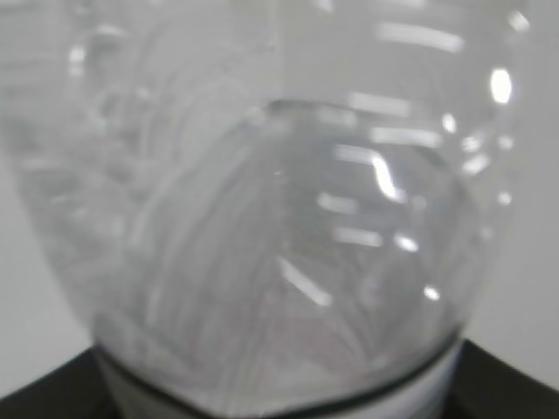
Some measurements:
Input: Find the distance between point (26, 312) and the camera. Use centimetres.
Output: 20.6 cm
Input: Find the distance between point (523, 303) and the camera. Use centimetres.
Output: 22.5 cm
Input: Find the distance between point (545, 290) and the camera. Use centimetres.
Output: 22.7 cm
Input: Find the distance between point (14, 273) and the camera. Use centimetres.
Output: 21.0 cm
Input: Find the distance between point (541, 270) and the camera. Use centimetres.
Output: 23.1 cm
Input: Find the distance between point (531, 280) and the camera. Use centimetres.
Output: 23.0 cm
